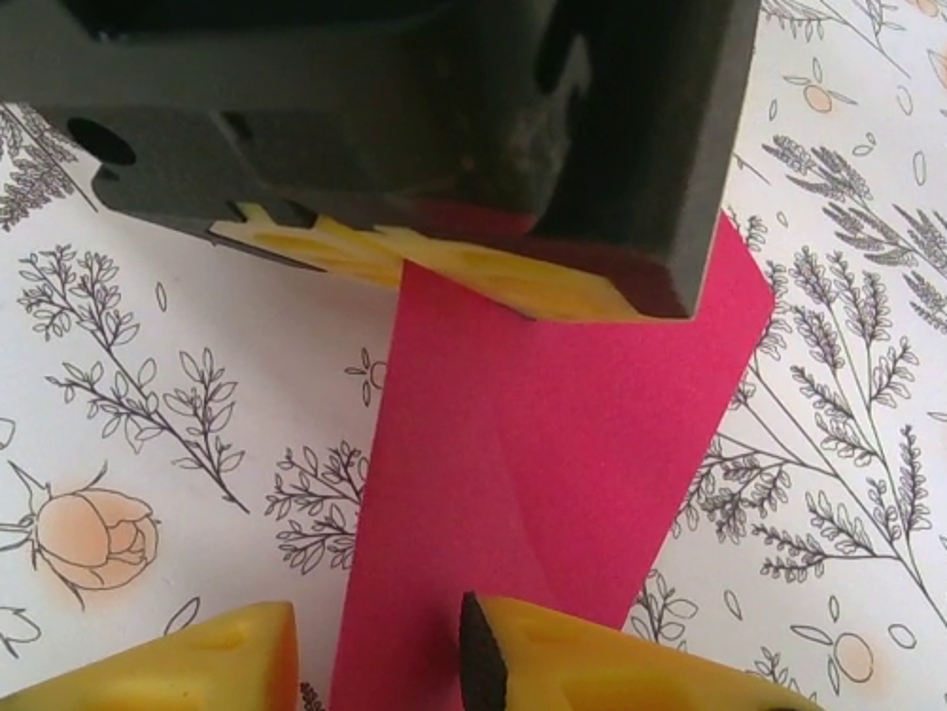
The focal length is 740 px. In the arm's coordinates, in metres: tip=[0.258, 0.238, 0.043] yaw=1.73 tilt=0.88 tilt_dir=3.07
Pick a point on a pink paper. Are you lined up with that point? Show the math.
Pink paper: pixel (541, 447)
Where the gripper would land if lowered vertically: (362, 637)
Error right in the image ≈ 0.032 m
Error up in the image ≈ 0.031 m
Image right, in the arm's axes = (cos(yaw), sin(yaw)) = (cos(1.73), sin(1.73)) = (-0.159, 0.987)
Image up, in the arm's axes = (-sin(yaw), cos(yaw)) = (-0.987, -0.159)
Move = error right × image right + error up × image up = 0.032 × (-0.159, 0.987) + 0.031 × (-0.987, -0.159) = (-0.036, 0.027) m
Goal = tip + move = (0.258, 0.238) + (-0.036, 0.027) = (0.222, 0.265) m
Length of the move = √((-0.036)² + 0.027²) = 0.045 m
Lined up (within 0.02 m)? 0.045 ≥ 0.02, so no
